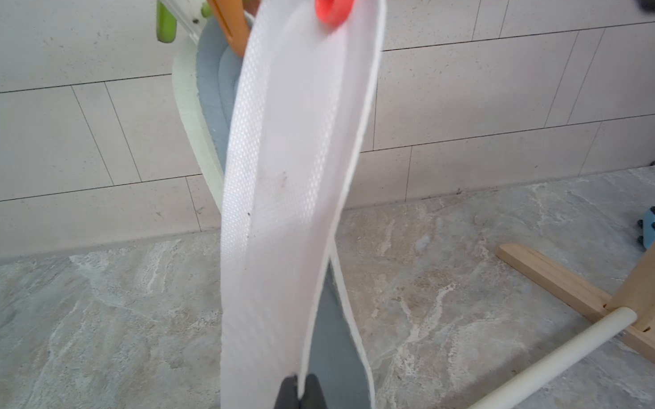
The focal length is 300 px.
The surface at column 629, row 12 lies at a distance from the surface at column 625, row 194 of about 22.2 cm.
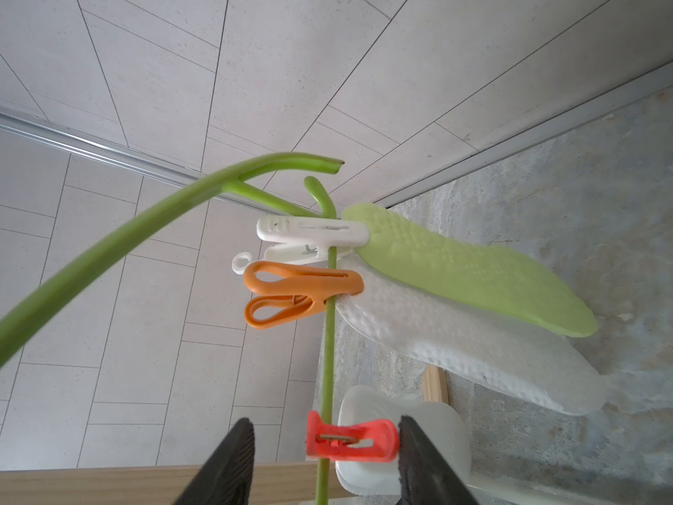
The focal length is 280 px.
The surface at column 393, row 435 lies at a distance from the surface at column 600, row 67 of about 34.6 cm.
